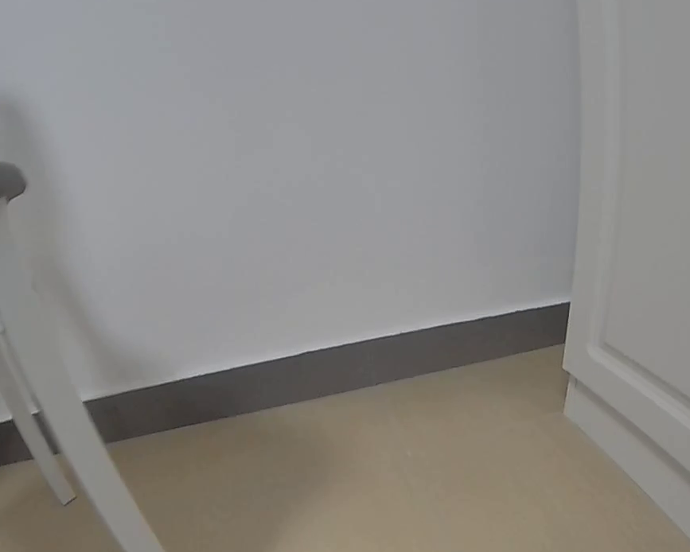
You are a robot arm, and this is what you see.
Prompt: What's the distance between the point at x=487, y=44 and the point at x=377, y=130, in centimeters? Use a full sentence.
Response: The point at x=487, y=44 and the point at x=377, y=130 sit about 23 centimeters from each other.

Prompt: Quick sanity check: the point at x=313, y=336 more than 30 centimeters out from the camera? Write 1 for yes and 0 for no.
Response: 1

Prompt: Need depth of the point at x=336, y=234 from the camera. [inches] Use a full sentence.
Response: The z-distance from the camera to the point at x=336, y=234 is 26 inches.

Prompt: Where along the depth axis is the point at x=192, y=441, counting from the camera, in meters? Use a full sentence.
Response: The point at x=192, y=441 lies at roughly 0.64 meters from the camera.

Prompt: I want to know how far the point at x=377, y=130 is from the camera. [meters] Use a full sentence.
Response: The estimated depth of the point at x=377, y=130 from the camera is 0.63 meters.

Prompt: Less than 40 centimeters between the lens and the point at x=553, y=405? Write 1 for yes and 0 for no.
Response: 0

